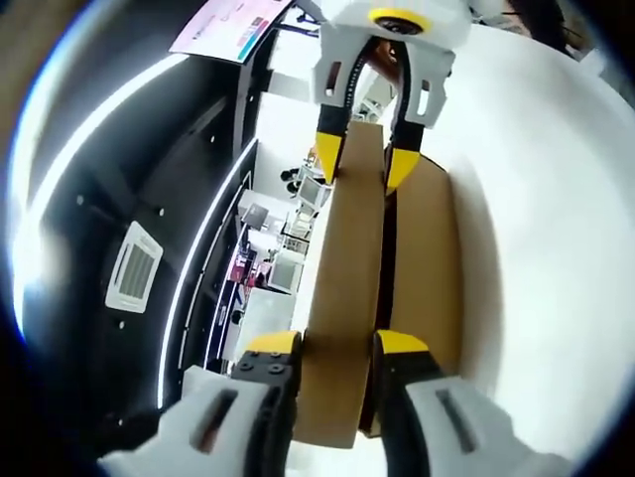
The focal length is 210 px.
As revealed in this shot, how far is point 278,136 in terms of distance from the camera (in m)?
5.085

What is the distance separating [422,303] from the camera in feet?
0.521

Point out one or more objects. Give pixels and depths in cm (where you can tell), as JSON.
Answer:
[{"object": "air vent", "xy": [135, 266]}, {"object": "white table", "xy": [536, 200]}, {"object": "brown cardboard shoe box", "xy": [429, 260], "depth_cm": 17.7}]

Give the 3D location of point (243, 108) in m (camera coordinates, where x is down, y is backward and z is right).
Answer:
(-2.882, -3.607, -1.947)

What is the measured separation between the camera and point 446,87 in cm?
27.3

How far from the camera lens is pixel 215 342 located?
15.047 feet

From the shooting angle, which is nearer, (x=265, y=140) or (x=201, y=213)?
(x=201, y=213)

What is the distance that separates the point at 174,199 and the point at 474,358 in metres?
3.462

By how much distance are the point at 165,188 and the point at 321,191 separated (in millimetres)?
2337

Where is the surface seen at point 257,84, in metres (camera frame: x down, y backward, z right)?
(-3.698, -3.714, -1.786)

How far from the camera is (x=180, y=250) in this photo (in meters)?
2.982

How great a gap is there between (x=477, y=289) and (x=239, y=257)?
3697 mm

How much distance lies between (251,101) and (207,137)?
6.194 feet

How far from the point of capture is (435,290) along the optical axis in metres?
0.167

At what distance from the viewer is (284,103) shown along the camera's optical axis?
4.292 metres

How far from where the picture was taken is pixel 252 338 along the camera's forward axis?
967 mm

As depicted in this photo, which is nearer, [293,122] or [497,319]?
[497,319]

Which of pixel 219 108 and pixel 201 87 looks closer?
pixel 201 87
